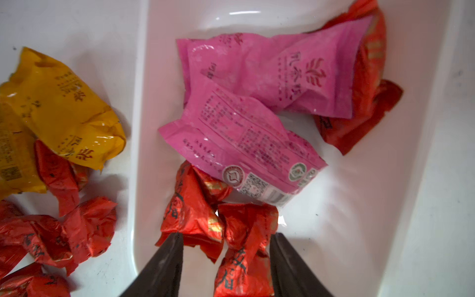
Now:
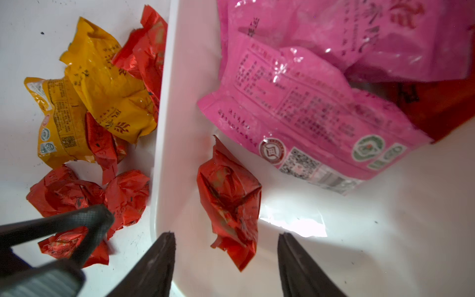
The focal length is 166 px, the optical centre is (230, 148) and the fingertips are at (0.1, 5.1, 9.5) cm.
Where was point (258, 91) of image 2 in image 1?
[221, 126]
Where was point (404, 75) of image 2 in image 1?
[319, 113]
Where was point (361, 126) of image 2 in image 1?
[293, 156]
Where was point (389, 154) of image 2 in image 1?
[308, 175]
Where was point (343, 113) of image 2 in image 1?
[282, 147]
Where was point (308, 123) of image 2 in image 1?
[261, 154]
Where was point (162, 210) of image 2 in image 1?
[139, 232]
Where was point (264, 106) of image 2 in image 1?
[227, 139]
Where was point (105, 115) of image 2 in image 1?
[64, 144]
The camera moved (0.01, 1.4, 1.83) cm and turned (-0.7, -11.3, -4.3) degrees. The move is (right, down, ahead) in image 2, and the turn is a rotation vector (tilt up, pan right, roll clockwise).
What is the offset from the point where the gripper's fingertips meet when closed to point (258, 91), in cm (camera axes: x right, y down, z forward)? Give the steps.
In image 1: (221, 126)
Lens distortion: small
Without the rotation = (221, 126) rotated by (0.7, 11.3, 4.3) degrees = (256, 124)
Shift in y = 124 - 91 = 33 px
Pixels from centre = 124 - 148 = -24 px
Depth = (focal length * move down - pixels from centre * move ahead) / shift = (166 * 1.4 - (-24) * 1.83) / 33 = (232.4 - (-43.92)) / 33 = 276.32 / 33 = 8.4 cm
Right of the camera: about 1.4 cm
Down from the camera: about -2.7 cm
From the fingertips = (right, down, depth) - fingertips = (1.4, -2.7, 8.4) - (0.1, 5.1, 9.5) = (1.3, -7.8, -1.1) cm
Between the fingers? no
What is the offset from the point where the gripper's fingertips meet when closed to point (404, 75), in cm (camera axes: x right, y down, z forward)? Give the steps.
In image 1: (319, 113)
Lens distortion: small
Without the rotation = (319, 113) rotated by (0.7, 11.3, 4.3) degrees = (370, 115)
Shift in y = 115 - 75 = 40 px
Pixels from centre = 115 - 148 = -33 px
Depth = (focal length * move down - pixels from centre * move ahead) / shift = (166 * 1.4 - (-33) * 1.83) / 40 = (232.4 - (-60.39)) / 40 = 292.79 / 40 = 7.3 cm
Right of the camera: about 7.6 cm
Down from the camera: about -3.0 cm
From the fingertips = (right, down, depth) - fingertips = (7.6, -3.0, 7.3) - (0.1, 5.1, 9.5) = (7.5, -8.1, -2.2) cm
Between the fingers? no
